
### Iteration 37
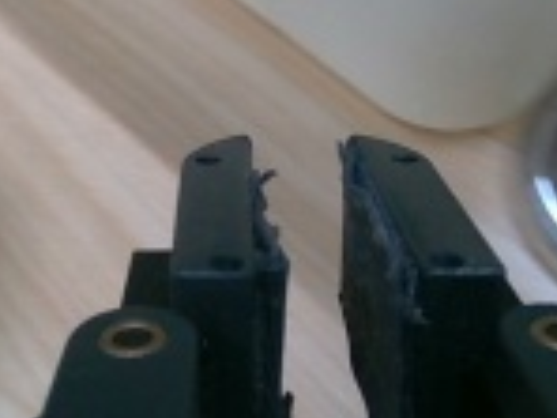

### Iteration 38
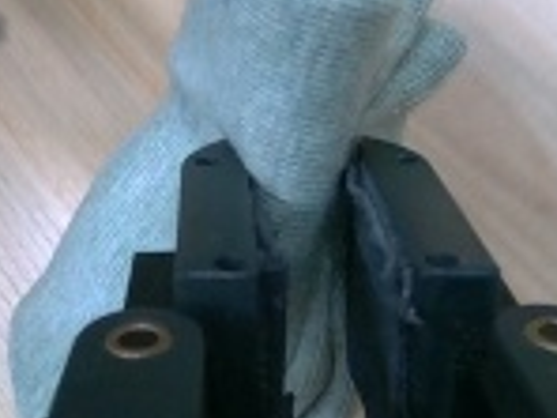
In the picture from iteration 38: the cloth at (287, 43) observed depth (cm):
7.8

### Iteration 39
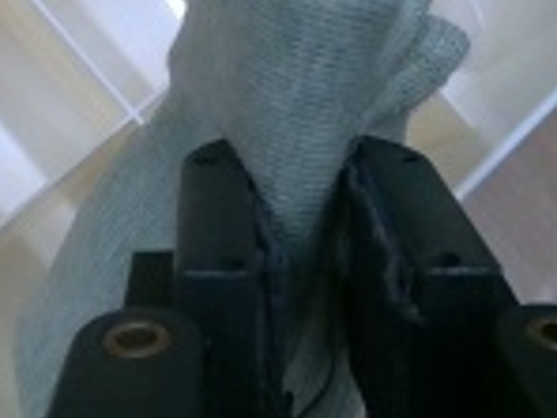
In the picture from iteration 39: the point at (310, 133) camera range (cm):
9.1

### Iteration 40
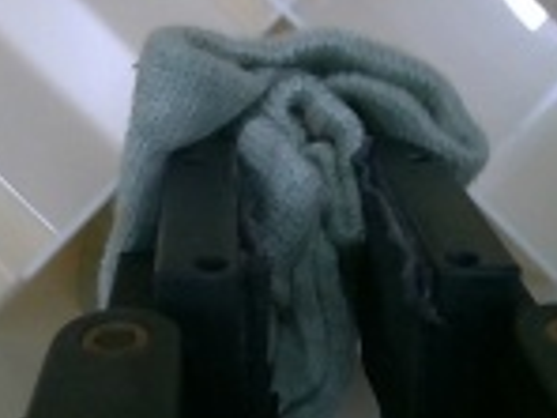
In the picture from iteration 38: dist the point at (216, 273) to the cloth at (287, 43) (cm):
2.4
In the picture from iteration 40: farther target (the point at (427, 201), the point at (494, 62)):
point at (494, 62)
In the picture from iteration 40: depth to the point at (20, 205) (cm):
16.3
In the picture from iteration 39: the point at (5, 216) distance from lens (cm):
22.0
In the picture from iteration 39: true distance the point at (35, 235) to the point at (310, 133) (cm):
14.8
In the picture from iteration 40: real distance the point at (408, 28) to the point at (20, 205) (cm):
8.6
